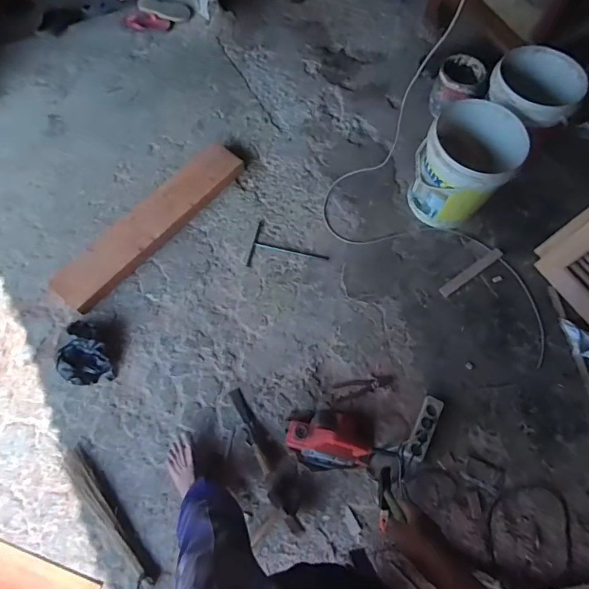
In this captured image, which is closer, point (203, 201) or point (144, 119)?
point (203, 201)

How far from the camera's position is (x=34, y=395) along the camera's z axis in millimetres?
1363

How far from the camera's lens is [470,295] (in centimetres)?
155.1

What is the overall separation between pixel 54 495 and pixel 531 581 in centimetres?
137.8

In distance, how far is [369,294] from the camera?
1.55 m

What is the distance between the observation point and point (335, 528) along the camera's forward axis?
1.27 metres

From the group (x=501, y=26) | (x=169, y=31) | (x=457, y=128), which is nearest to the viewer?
(x=457, y=128)

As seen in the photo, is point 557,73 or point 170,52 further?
point 170,52

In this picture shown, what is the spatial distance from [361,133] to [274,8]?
33.63 inches

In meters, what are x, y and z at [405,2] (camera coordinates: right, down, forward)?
(0.555, -1.466, 2.162)

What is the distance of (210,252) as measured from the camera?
1.61 meters

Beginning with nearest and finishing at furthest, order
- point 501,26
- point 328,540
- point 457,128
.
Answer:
point 328,540 < point 457,128 < point 501,26

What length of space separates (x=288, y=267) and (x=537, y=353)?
0.91 metres

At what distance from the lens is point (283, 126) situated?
183.1 cm

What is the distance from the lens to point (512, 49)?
1.57 m

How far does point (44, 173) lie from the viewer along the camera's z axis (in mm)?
1686

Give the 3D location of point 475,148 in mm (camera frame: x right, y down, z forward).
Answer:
(582, -470, 1384)

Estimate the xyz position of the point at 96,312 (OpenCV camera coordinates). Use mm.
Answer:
(-673, 62, 1462)

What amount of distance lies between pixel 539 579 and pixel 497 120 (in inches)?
52.87

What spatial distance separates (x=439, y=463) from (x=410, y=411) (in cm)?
17.7

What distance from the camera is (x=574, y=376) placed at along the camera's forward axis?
1428 mm

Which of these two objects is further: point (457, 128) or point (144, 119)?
point (144, 119)

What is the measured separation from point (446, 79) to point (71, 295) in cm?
167.0
